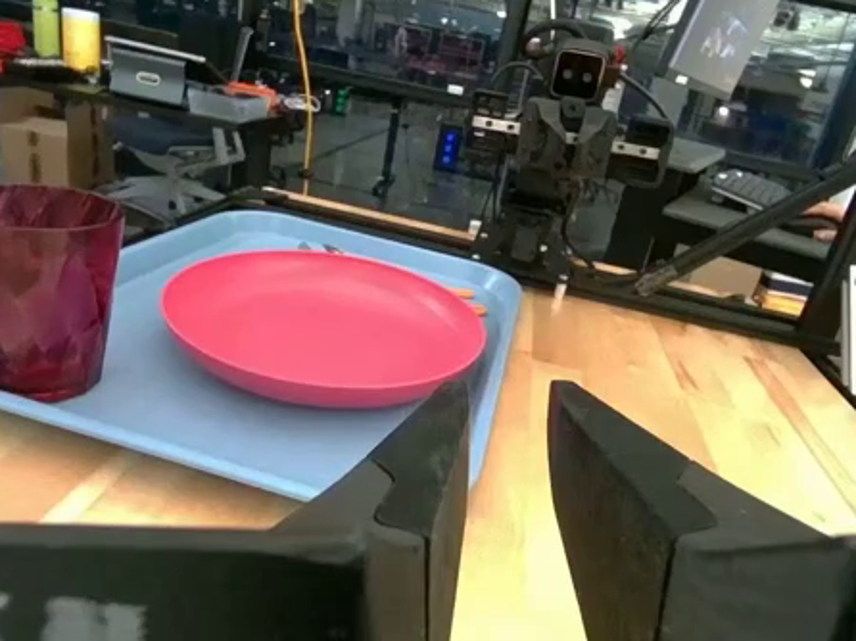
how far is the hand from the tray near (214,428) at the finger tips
32.8 cm
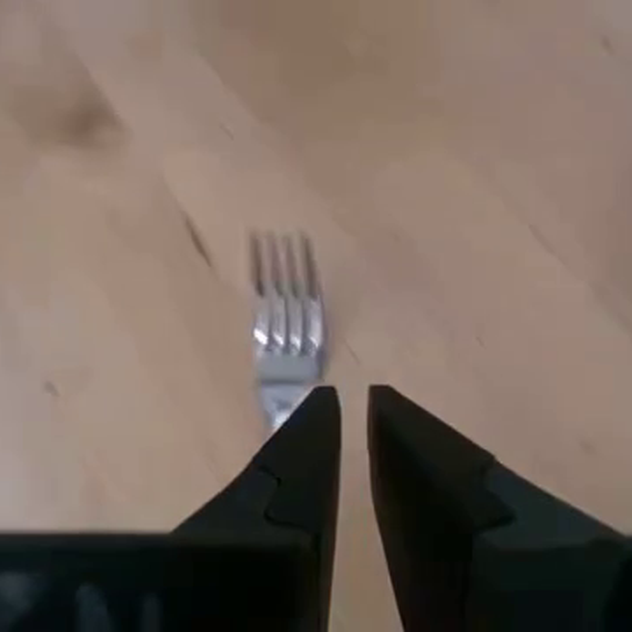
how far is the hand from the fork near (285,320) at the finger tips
10.7 cm
